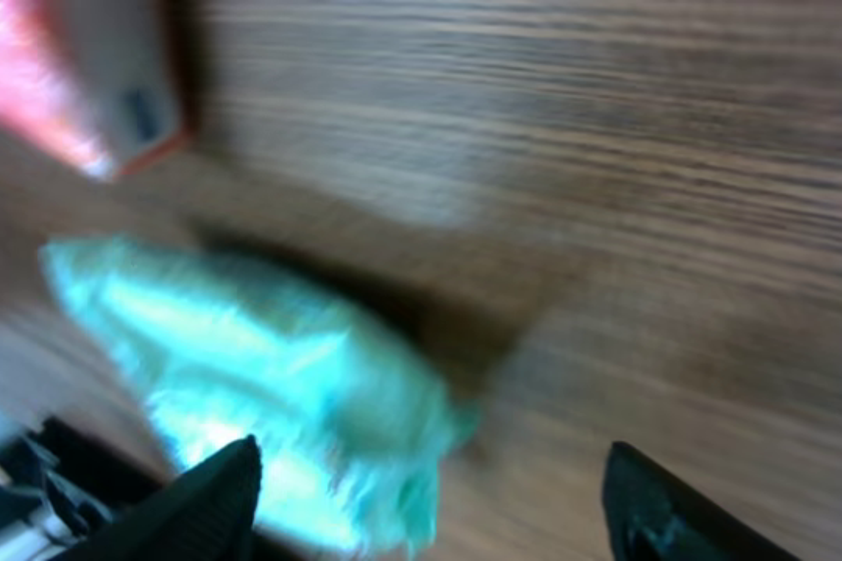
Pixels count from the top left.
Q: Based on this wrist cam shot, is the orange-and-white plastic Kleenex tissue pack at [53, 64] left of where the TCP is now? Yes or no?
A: Yes
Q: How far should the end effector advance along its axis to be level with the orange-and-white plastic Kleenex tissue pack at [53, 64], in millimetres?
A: About 30 mm along the axis.
